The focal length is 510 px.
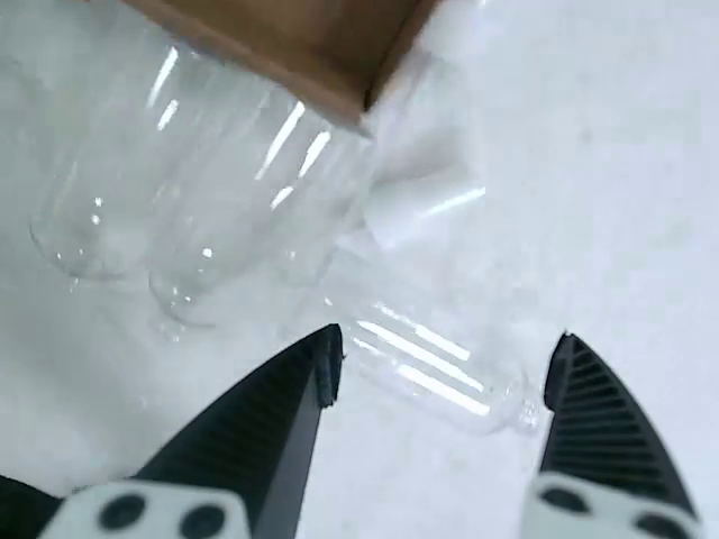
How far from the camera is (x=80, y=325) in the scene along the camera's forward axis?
0.716 feet

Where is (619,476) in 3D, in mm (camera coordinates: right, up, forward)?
(40, -33, 80)

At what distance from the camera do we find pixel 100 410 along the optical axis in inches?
9.39

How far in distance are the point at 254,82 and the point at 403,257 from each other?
0.084m

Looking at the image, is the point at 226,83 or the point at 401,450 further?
the point at 401,450

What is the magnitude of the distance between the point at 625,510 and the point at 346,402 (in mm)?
169

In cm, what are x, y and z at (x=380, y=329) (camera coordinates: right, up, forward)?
(0.5, -2.5, 21.5)

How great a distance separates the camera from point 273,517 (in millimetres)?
84

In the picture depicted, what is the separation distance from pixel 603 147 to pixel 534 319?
7.2cm

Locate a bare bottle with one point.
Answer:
(433, 367)

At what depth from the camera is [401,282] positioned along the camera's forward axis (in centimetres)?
20.5

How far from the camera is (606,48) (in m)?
0.168

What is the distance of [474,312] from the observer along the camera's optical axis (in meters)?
0.211

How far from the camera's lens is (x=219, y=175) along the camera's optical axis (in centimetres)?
18.8

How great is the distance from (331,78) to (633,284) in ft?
0.465

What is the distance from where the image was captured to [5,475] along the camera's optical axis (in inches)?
10.23
